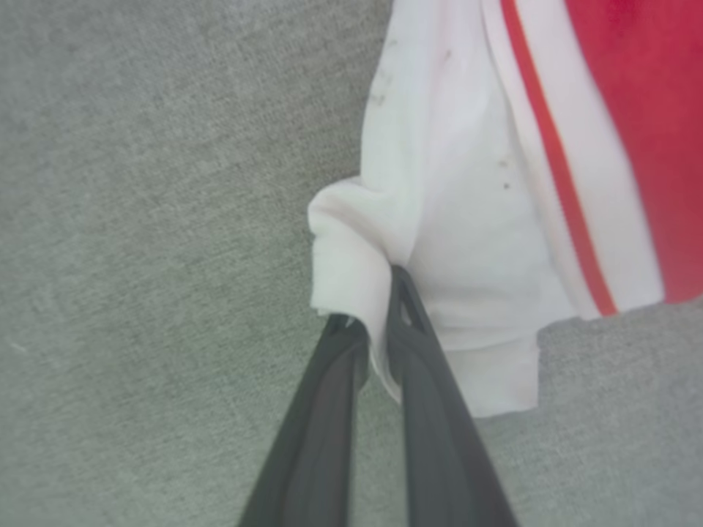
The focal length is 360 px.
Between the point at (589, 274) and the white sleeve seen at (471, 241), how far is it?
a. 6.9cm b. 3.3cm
b. 3.3cm
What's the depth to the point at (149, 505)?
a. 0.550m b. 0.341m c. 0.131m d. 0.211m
c. 0.131m
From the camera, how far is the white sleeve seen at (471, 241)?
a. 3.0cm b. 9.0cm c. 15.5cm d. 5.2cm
b. 9.0cm
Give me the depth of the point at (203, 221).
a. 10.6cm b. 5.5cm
a. 10.6cm
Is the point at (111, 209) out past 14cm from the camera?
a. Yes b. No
b. No
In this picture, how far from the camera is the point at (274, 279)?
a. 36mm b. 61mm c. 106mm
c. 106mm
